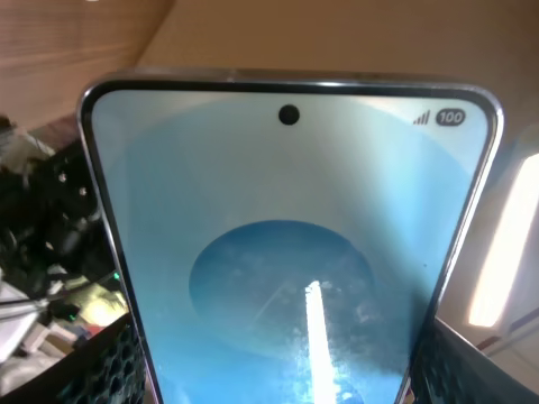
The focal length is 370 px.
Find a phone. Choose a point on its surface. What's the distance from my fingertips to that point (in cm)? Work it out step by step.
Where the fingertips would meet: at (275, 331), depth ~ 9.5 cm
Phone: at (290, 181), depth ~ 6.6 cm
Ahead = object depth - fingertip depth = 6.6 - 9.5 = -2.9 cm
Right of the fingertips ~ 0.3 cm
Down from the fingertips ~ -3.8 cm
Total distance = sqrt(ahead**2 + right**2 + down**2) = sqrt((-2.9)**2 + 0.3**2 + (-3.8)**2) = 4.8 cm
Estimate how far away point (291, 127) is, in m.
0.061
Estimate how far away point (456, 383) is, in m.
0.064
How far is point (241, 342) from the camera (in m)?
0.086
